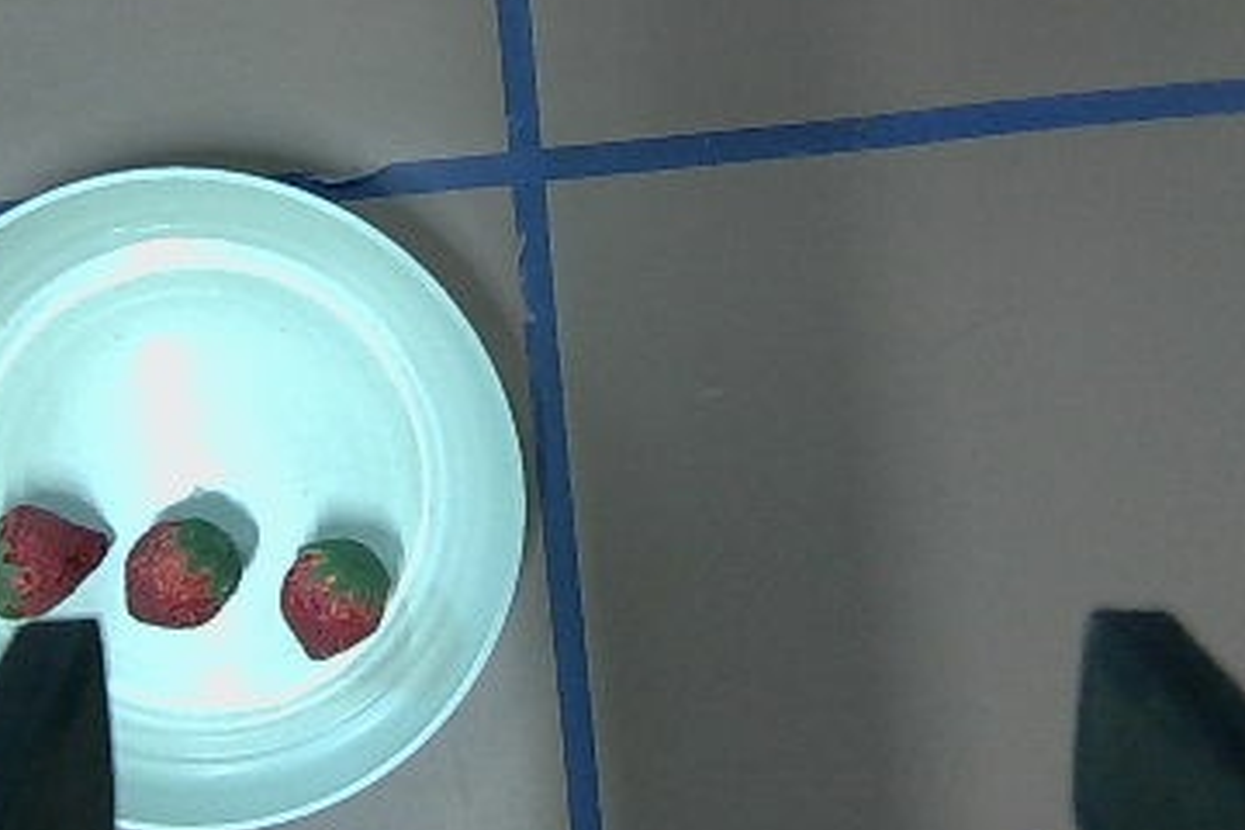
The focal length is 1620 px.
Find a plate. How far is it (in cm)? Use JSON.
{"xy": [157, 344], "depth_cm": 48.0}
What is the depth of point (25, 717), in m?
0.125
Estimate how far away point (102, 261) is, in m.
0.473
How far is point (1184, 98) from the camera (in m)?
0.475
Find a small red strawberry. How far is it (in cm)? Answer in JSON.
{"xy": [36, 555], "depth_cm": 46.4}
